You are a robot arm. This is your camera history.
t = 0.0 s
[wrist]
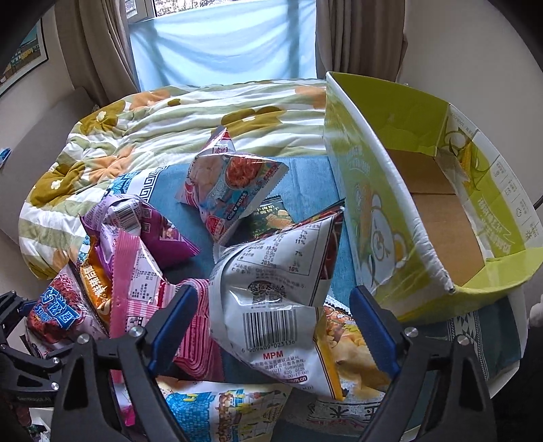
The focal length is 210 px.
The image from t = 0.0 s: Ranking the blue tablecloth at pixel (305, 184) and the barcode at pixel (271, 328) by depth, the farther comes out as the blue tablecloth.
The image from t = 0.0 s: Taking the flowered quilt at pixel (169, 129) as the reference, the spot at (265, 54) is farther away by 26 centimetres.
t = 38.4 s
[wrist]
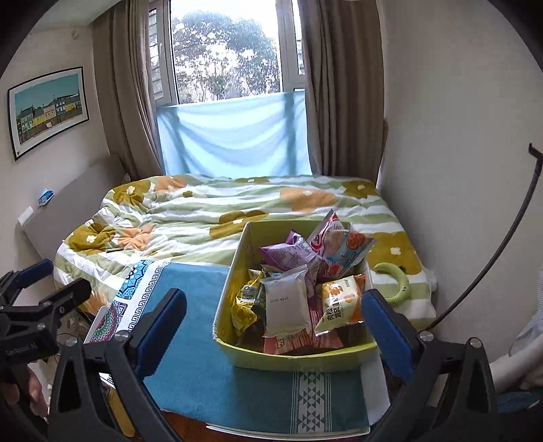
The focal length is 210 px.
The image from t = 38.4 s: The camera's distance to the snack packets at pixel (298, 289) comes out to 30 centimetres.
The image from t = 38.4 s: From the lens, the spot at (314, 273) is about 34 centimetres away.
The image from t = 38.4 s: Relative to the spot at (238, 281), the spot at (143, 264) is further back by 18 centimetres.
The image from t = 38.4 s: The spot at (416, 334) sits 7 centimetres from the camera.
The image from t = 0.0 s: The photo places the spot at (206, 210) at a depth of 22 centimetres.
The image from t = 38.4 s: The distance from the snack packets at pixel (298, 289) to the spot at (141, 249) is 98 centimetres.
